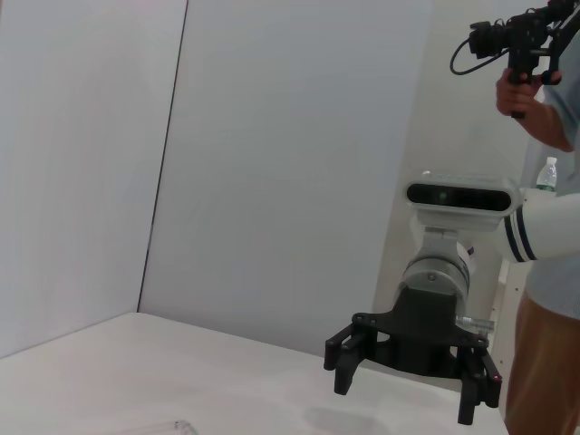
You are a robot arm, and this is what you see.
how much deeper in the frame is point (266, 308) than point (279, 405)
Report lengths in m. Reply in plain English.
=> Point (266, 308) sits 0.266m further back.
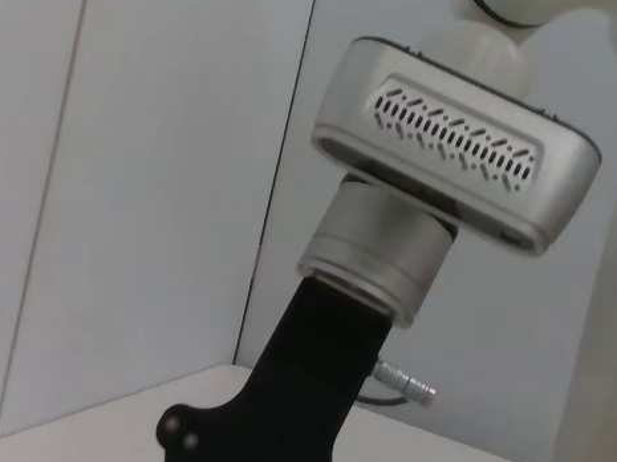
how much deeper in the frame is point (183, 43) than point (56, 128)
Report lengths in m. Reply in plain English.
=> Point (183, 43) sits 0.120m further back.
